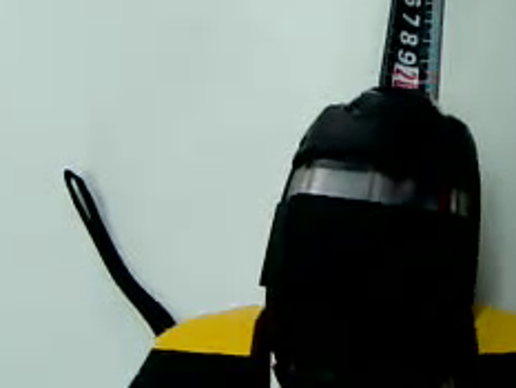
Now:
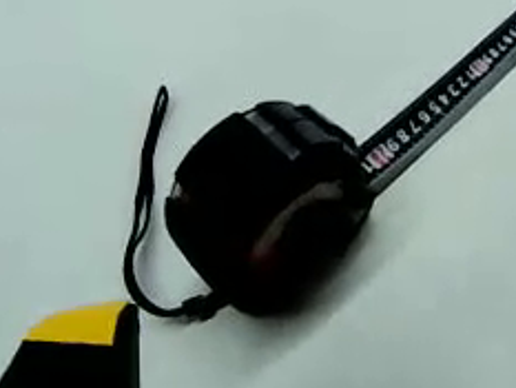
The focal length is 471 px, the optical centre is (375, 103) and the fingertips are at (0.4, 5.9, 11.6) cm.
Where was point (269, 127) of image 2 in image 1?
[359, 182]
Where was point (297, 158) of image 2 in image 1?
[415, 191]
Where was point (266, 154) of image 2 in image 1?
[389, 214]
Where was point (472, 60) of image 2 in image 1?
out of view
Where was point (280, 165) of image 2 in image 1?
[412, 214]
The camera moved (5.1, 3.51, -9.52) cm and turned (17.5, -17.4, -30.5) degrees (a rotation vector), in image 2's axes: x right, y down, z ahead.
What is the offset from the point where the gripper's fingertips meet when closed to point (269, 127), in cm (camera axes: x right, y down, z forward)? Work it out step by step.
In image 1: (359, 182)
Lens distortion: small
With the camera's turn undone = (359, 182) rotated by (-17.5, 17.4, 30.5) degrees = (420, 358)
Shift in y = 358 − 127 = 231 px
Pixels from centre = 358 − 103 = 255 px
Depth = (focal length × move down − pixels from centre × move ahead) / shift = (471 × 3.51 − 255 × (-9.52)) / 231 = (1653.21 − (-2427.6)) / 231 = 4080.81 / 231 = 17.7 cm
Right of the camera = (x − centre x) × depth / focal length = (269 − 375) × 17.7 / 471 = -4.0 cm
Down from the camera = (y − centre y) × depth / focal length = (127 − 103) × 17.7 / 471 = 0.9 cm
From the fingertips = (right, down, depth) − fingertips = (-4.0, 0.9, 17.7) − (0.4, 5.9, 11.6) = (-4.4, -5.0, 6.1) cm
Would closing now pinch that exact spot? no
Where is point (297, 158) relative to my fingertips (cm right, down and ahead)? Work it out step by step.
In image 1: (415, 191)
Lens distortion: small
With the camera's turn undone = (415, 191) rotated by (-17.5, 17.4, 30.5) degrees = (471, 411)
Shift in y = 411 − 158 = 253 px
Pixels from centre = 411 − 103 = 308 px
Depth = (focal length × move down − pixels from centre × move ahead) / shift = (471 × 3.51 − 308 × (-9.52)) / 253 = (1653.21 − (-2932.16)) / 253 = 4585.37 / 253 = 18.1 cm
Right of the camera = (x − centre x) × depth / focal length = (297 − 375) × 18.1 / 471 = -3.0 cm
Down from the camera = (y − centre y) × depth / focal length = (158 − 103) × 18.1 / 471 = 2.1 cm
From the fingertips = (right, down, depth) − fingertips = (-3.0, 2.1, 18.1) − (0.4, 5.9, 11.6) = (-3.4, -3.8, 6.5) cm
Would closing now pinch that exact spot? no
